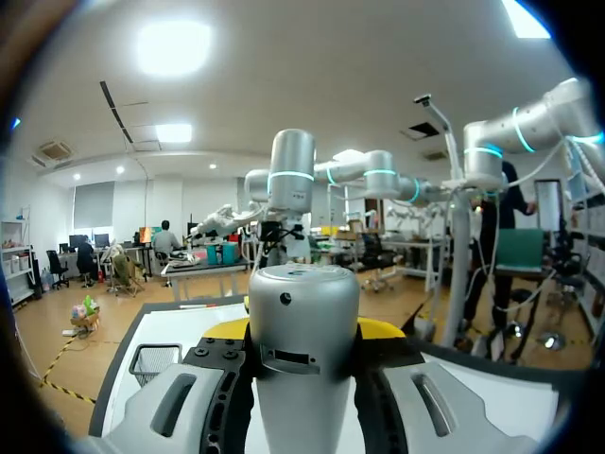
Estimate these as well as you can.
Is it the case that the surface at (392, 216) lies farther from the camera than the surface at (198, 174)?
Nope
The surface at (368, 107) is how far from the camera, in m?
In this image, the depth of the surface at (368, 107) is roughly 2.22 m.
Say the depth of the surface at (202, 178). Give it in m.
The depth of the surface at (202, 178) is 4.55 m.
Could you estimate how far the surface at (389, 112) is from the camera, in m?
Seen from the camera, the surface at (389, 112) lies at a depth of 2.26 m.
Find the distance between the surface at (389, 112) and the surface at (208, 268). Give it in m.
A straight line from the surface at (389, 112) to the surface at (208, 268) would be 2.89 m long.
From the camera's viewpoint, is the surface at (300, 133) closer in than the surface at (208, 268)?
Yep
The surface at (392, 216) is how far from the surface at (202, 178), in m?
The surface at (392, 216) lies at a distance from the surface at (202, 178) of about 4.57 m.
